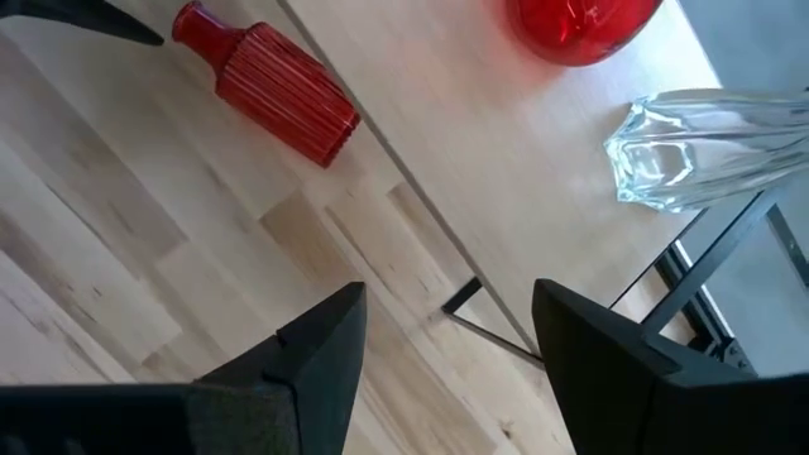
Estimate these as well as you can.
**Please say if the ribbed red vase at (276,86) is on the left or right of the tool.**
left

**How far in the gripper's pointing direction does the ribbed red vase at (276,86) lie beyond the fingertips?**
17.9 cm

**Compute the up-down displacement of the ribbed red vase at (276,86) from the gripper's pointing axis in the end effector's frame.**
up 4.8 cm

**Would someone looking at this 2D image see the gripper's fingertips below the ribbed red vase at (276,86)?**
yes

